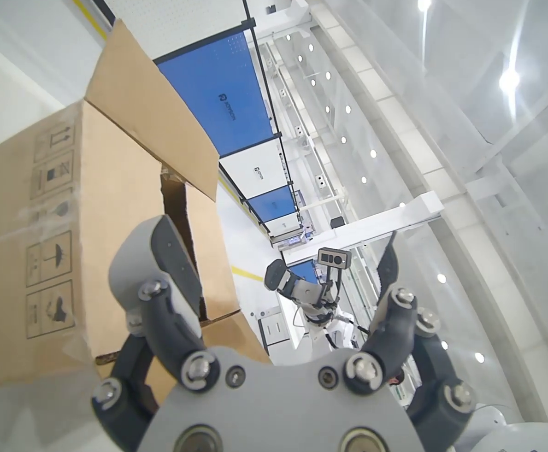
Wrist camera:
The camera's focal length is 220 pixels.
What's the camera's distance to the spot at pixel (391, 102)? Use cm.
Answer:
743
How far is the spot at pixel (284, 206) from where the picture was taken? Use cm.
Answer:
549
What is the distance between the spot at pixel (74, 296) and the spot at pixel (228, 239), measured point to point? Use cm.
Answer:
315
Which object, the spot at pixel (74, 296) or the spot at pixel (228, 239), has more distance to the camera?
Answer:
spot at pixel (228, 239)
How much is the distance from the spot at pixel (81, 86) to the spot at pixel (411, 36)? Use cm.
Answer:
837
